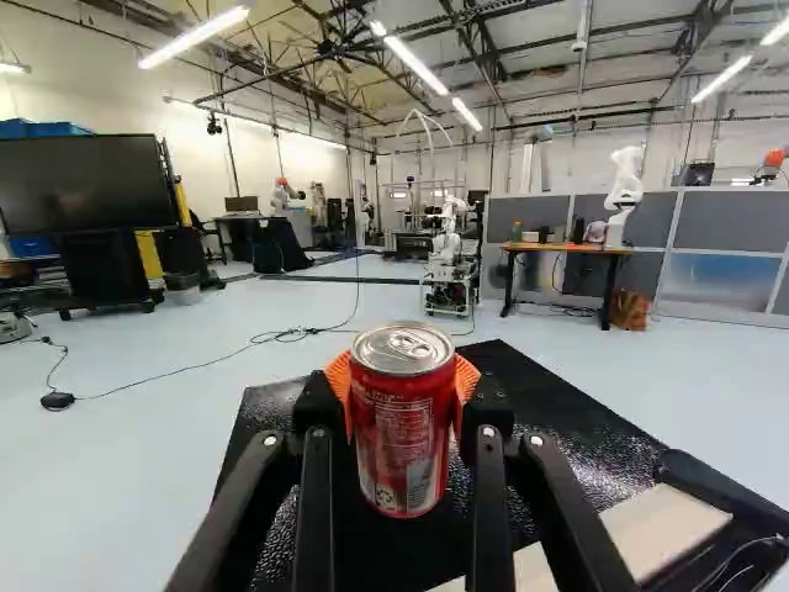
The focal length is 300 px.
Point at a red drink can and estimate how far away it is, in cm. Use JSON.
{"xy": [402, 432], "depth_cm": 14.9}
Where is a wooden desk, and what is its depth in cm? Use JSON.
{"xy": [567, 248], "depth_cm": 273.8}
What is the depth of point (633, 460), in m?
0.311
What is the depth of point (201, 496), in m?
1.136
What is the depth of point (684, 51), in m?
5.493
